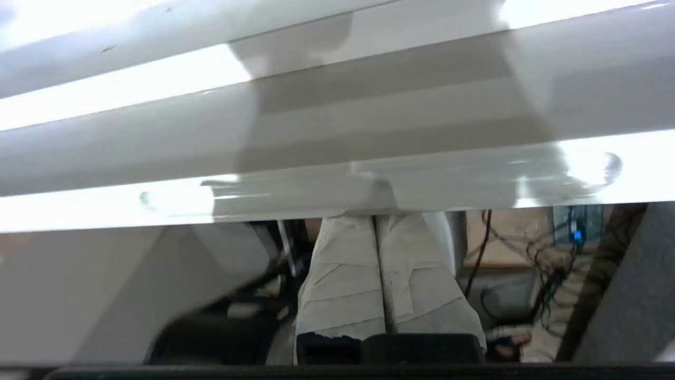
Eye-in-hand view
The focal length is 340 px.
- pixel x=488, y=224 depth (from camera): 888 mm.
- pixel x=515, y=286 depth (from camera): 1005 mm.
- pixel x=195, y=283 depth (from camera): 997 mm.
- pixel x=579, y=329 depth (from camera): 1095 mm.
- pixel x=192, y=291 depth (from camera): 979 mm.
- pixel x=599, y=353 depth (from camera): 891 mm.
